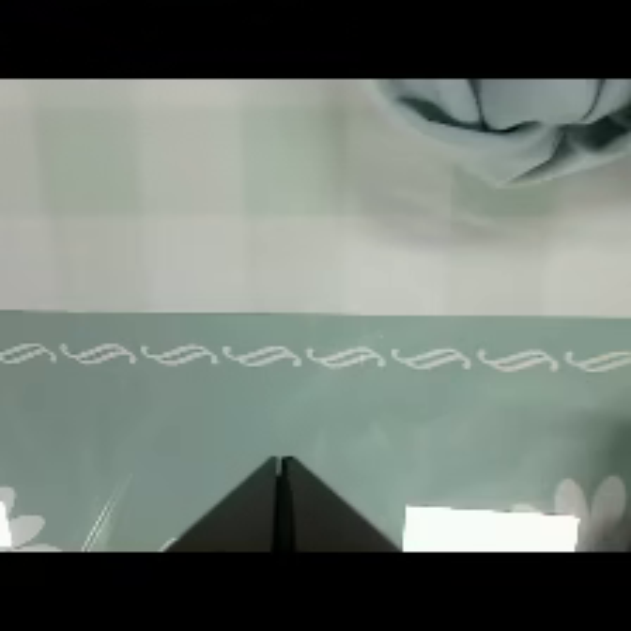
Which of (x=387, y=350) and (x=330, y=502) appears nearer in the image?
(x=330, y=502)

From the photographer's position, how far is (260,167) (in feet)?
0.819

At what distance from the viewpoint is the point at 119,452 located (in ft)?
1.004

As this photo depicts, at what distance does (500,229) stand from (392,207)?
43 millimetres

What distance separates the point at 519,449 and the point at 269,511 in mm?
178

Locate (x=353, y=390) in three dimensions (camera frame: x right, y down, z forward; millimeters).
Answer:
(35, 18, 286)

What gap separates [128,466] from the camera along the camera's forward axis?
309mm

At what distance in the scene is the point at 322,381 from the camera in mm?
285

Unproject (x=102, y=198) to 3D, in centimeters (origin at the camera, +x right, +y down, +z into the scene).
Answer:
(-6.8, -6.1, 25.7)

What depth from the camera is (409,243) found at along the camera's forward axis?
25.9 cm

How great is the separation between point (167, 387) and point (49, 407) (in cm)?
5.7

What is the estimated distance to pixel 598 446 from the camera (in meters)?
0.287

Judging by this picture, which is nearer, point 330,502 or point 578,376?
point 330,502

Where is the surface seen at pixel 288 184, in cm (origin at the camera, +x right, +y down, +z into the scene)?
(0.6, -6.5, 25.2)

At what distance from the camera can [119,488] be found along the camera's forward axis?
0.314 m

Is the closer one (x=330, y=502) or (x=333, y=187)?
(x=330, y=502)

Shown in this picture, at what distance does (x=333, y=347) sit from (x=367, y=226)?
0.054 metres

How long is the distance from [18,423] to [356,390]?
0.516 ft

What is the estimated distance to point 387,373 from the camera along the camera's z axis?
0.922 feet

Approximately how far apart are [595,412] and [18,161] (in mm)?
261

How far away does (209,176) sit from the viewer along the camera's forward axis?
0.252 metres
